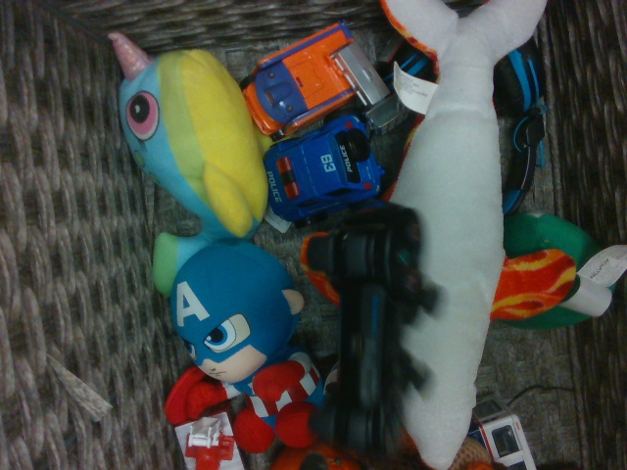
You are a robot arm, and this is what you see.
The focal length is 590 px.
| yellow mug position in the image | No yellow mug visible. |
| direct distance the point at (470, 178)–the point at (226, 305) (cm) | 15 |
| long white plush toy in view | True. |
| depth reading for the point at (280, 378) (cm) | 34 |
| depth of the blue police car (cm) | 34 |
